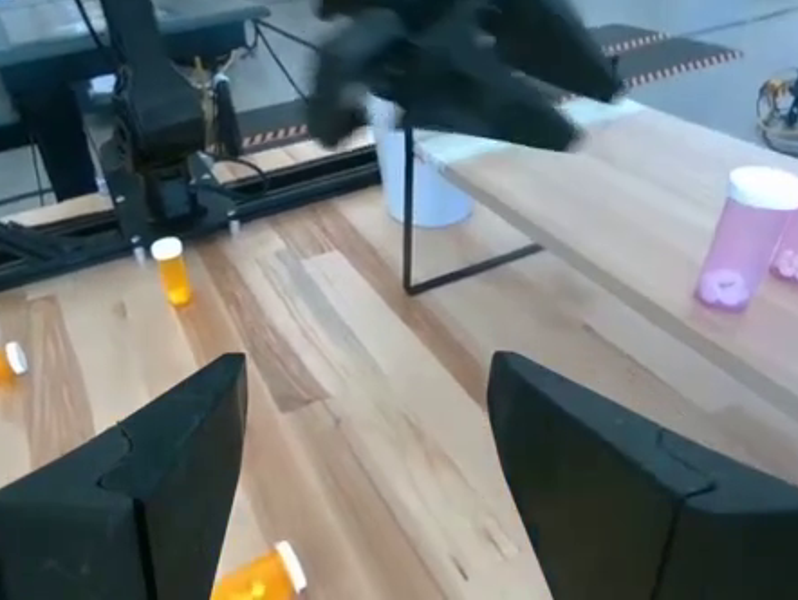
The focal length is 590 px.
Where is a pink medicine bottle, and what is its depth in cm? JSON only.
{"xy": [768, 190], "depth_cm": 24.6}
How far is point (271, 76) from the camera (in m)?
3.655
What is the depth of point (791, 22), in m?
3.811
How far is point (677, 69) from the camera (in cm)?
332.6
